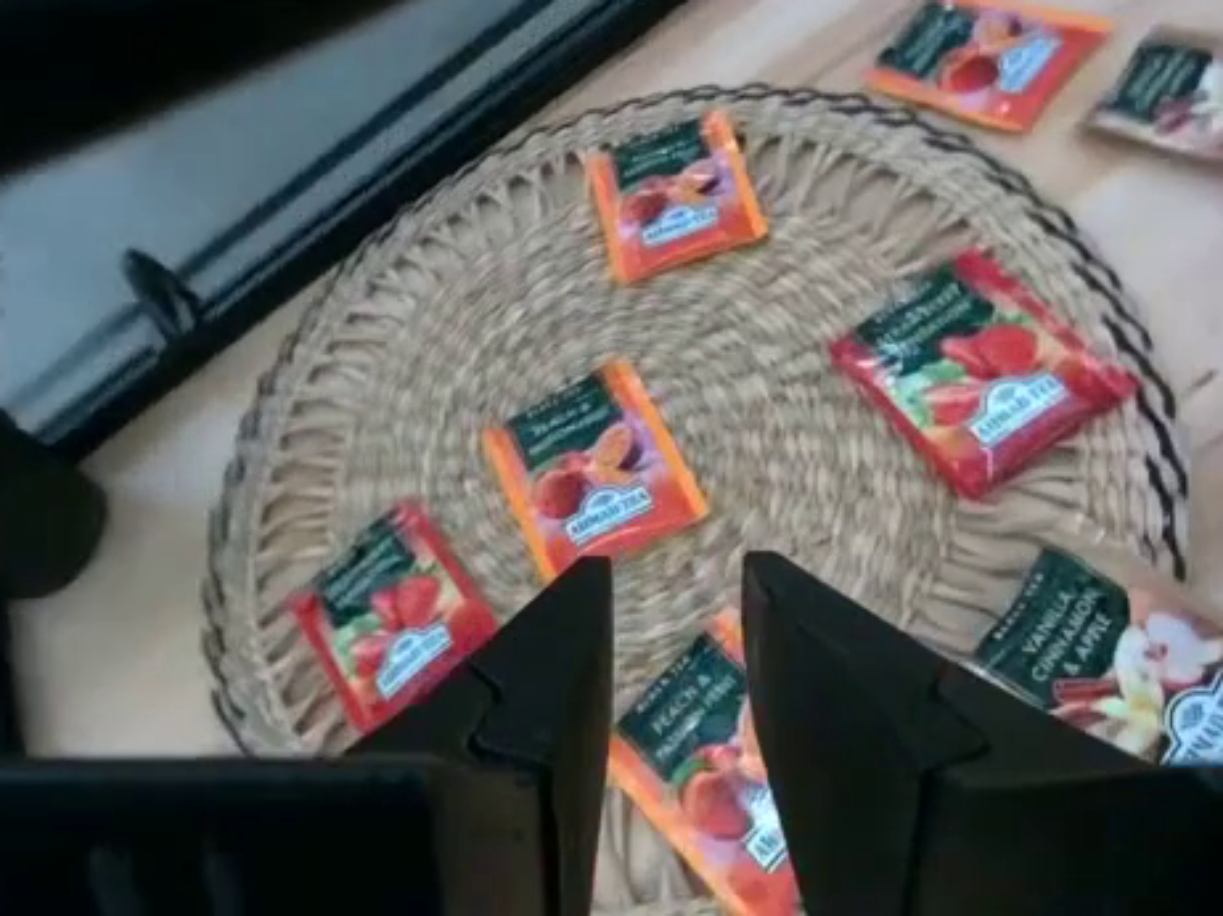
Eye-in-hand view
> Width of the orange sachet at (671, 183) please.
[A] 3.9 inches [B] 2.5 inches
B
